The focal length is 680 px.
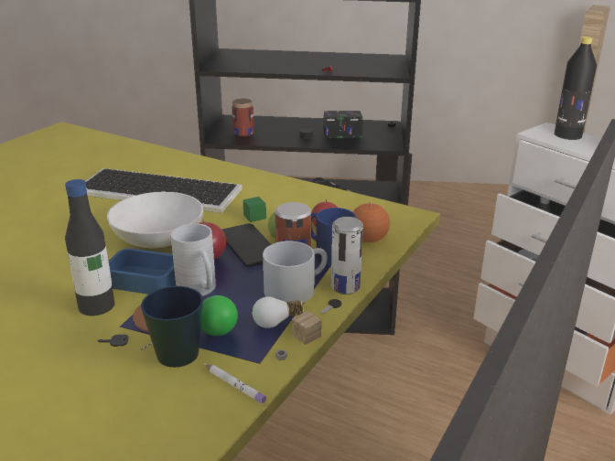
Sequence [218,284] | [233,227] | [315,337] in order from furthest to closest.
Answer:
[233,227] → [218,284] → [315,337]

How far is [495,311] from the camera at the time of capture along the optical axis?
230.1cm

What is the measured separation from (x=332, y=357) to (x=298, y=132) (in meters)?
0.829

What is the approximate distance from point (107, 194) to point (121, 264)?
326 millimetres

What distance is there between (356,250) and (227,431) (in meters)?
0.394

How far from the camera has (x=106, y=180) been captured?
5.255 feet

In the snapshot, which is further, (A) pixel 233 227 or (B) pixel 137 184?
(B) pixel 137 184

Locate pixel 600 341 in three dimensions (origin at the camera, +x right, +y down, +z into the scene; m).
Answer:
(0.979, 0.371, 2.219)

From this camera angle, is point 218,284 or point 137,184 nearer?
point 218,284

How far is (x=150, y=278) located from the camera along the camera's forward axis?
1.191 metres

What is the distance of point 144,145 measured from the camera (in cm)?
184.6

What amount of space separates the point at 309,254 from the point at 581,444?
4.586 feet

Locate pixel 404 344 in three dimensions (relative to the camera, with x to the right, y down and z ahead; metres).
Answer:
(0.366, 0.432, 2.555)

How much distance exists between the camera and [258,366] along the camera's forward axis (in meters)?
1.037

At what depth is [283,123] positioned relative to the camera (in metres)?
2.480

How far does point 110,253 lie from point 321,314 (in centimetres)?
45.6

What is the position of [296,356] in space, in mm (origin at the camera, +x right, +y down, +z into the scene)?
(-16, 196, 1058)

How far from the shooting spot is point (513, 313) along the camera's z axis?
2.265 feet

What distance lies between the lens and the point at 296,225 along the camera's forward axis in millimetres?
1215

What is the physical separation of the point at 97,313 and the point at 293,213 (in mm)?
374

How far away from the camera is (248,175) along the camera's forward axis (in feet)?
5.502

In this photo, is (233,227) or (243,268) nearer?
(243,268)

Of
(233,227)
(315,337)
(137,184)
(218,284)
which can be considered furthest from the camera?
(137,184)
